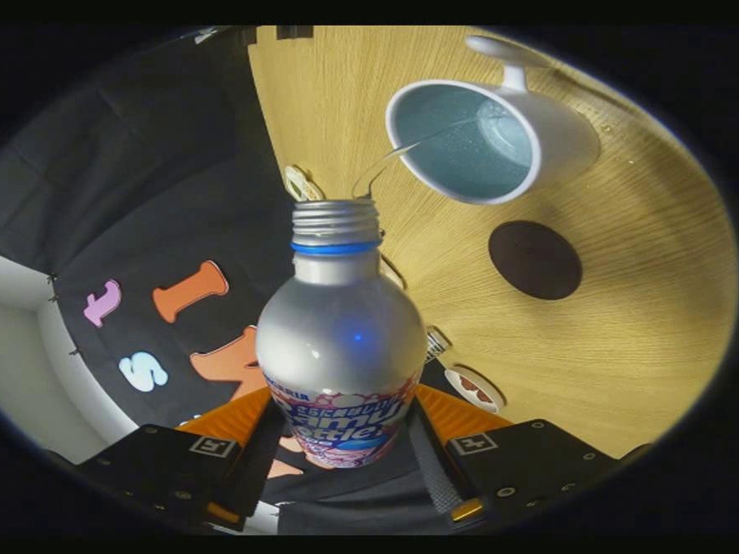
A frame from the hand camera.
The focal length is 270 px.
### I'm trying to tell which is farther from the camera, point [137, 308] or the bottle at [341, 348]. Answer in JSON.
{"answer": "point [137, 308]"}

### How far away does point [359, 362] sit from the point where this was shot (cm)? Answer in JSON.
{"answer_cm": 7.6}

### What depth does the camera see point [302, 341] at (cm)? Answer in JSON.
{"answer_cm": 7.6}

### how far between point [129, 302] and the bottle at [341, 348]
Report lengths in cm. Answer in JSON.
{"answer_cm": 75.3}

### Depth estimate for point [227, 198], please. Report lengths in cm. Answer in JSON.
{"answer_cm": 59.1}

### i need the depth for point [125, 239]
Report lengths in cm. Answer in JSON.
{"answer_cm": 50.0}

